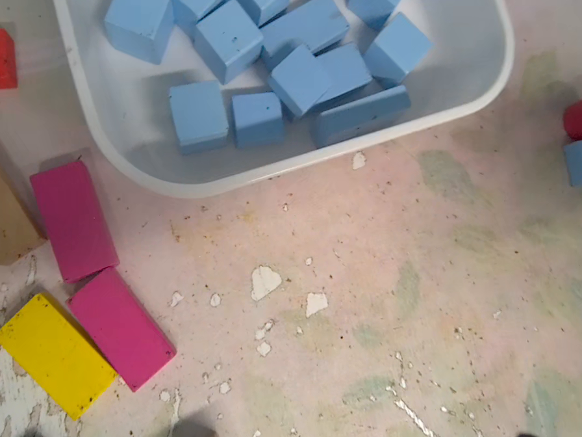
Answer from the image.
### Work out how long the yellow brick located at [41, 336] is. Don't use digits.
Six centimetres.

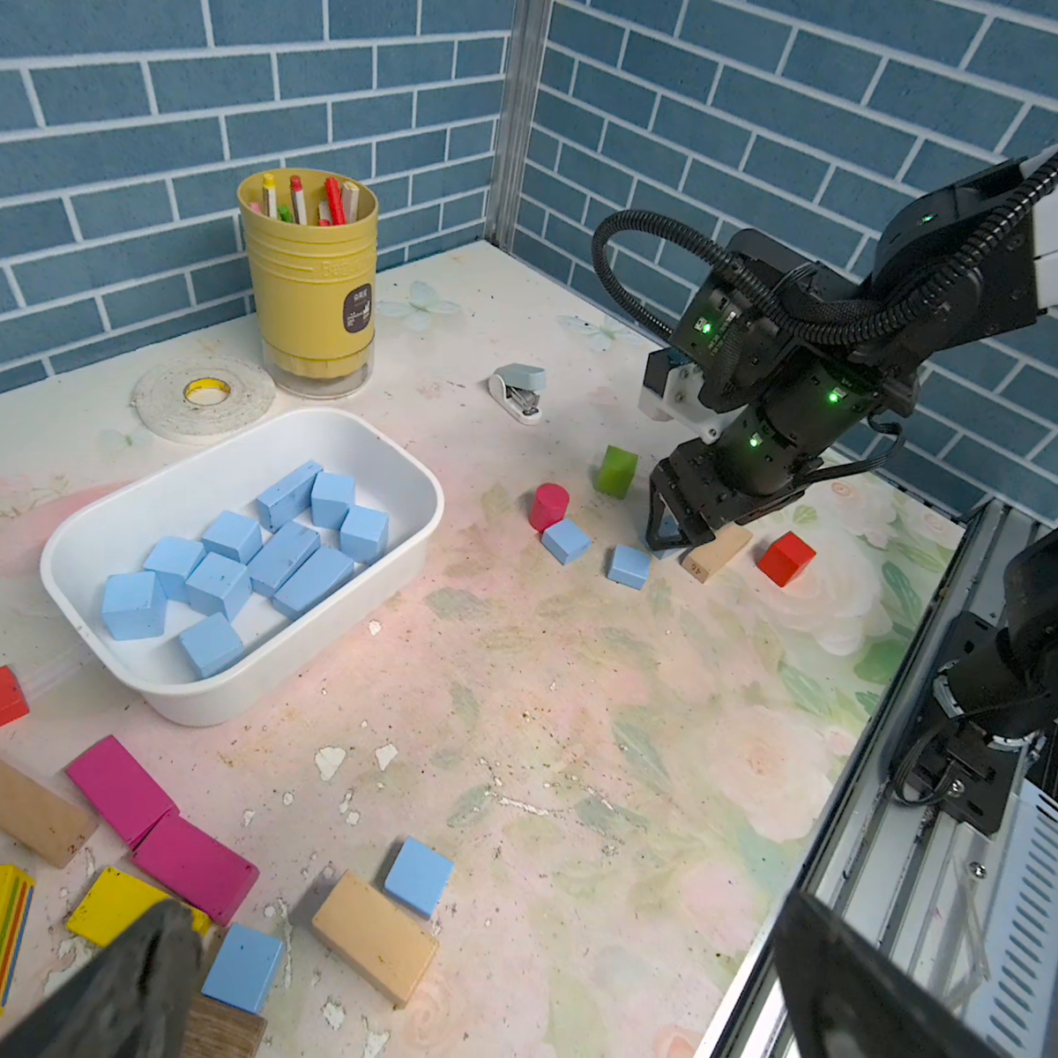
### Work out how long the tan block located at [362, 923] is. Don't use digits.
Six centimetres.

